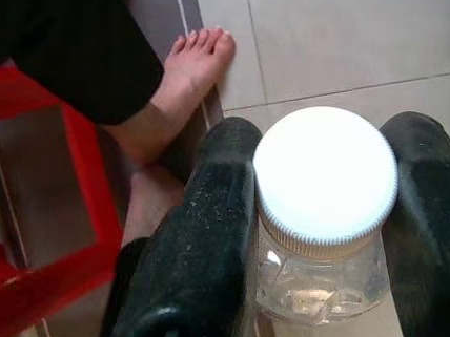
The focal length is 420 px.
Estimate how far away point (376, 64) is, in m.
0.639
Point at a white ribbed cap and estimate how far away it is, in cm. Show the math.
Pixel: (325, 166)
Edge pixels: (318, 108), (336, 258)
Span in pixels = √((336 - 318)² + (258 - 108)²) = 151 px
Physical span ≈ 2.9 cm
Distance from the camera = focal length · physical span / span in pixels = 420 · 2.9 / 151 = 8.1 cm
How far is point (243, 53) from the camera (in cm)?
66.7
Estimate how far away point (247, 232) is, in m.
0.063
